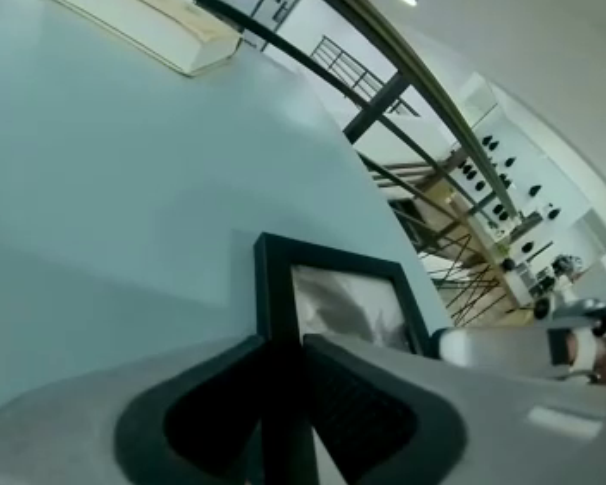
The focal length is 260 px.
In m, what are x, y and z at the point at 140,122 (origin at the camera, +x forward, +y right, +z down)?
(0.137, -0.105, -0.075)

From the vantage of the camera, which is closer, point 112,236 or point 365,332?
point 112,236

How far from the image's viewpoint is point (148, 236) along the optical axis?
10.5cm

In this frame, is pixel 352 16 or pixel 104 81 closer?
pixel 104 81

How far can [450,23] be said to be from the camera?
304.2cm

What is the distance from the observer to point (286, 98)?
1.197 ft

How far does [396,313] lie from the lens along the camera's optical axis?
0.16 meters

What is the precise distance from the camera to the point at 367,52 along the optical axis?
4.61 metres

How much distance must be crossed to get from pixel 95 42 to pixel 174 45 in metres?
0.07

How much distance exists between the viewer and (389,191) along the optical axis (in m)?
3.56

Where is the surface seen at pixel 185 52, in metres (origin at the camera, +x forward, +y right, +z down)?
(0.190, -0.110, -0.177)

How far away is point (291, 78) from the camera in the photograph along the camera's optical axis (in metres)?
0.49

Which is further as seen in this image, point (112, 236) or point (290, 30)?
point (290, 30)

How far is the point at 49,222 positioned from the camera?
7.6 centimetres

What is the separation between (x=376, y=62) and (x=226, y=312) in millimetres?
5980

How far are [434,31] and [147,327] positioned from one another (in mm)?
5454

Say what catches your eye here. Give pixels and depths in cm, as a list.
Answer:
- cream block (138, 18): 16.2 cm

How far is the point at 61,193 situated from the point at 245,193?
0.11 meters
